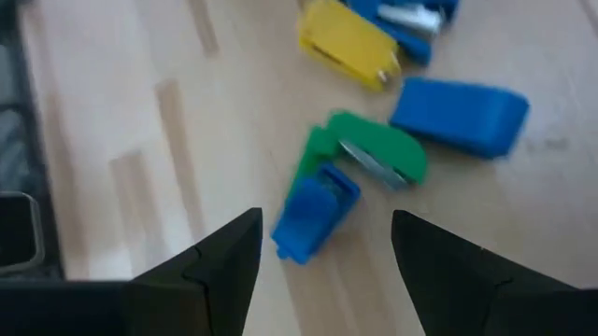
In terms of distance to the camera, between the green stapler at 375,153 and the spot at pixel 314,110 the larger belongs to the spot at pixel 314,110.
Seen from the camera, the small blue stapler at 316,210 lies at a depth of one hundred three millimetres.
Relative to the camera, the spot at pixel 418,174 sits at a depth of ninety-nine millimetres.
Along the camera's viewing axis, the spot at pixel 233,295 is seventy-five millimetres out.
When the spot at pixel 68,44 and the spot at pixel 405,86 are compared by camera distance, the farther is the spot at pixel 68,44.
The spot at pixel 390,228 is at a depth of one hundred seventeen millimetres.
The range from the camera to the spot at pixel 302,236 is one hundred nine millimetres.
